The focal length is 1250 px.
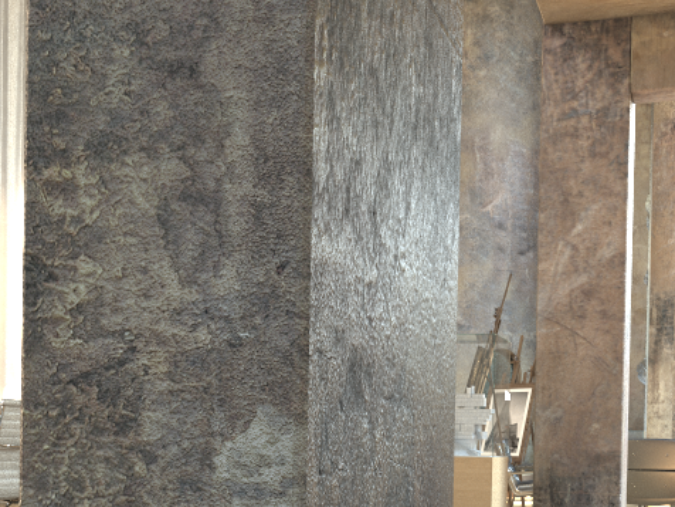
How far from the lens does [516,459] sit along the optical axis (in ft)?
46.7

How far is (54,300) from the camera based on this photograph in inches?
71.3

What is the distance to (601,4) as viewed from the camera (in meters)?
9.23

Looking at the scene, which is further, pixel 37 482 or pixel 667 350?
pixel 667 350

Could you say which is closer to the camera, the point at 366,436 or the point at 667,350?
the point at 366,436

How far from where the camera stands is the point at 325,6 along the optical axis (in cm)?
182

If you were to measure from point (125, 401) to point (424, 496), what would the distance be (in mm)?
862

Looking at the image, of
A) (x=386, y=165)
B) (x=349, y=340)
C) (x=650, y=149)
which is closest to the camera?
(x=349, y=340)

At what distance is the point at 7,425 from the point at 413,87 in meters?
5.37

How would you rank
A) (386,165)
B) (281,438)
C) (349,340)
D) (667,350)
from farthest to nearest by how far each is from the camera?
(667,350) > (386,165) > (349,340) > (281,438)

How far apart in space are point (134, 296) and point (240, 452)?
28 centimetres

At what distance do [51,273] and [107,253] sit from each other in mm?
93

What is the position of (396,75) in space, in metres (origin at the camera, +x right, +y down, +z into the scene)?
(0.10, -0.30, 2.24)

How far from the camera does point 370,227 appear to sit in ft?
6.73

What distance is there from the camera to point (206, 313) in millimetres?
1745

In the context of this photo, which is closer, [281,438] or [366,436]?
[281,438]

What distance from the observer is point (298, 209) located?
173 centimetres

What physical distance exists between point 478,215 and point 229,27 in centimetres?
2202

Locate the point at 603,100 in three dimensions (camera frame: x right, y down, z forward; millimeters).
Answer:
(1879, -1056, 9429)

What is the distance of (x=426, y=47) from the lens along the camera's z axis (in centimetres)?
249

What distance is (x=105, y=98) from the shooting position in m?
1.84

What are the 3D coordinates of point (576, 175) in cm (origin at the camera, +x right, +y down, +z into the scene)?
(170, -53, 939)

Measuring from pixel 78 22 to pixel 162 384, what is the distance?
21.4 inches
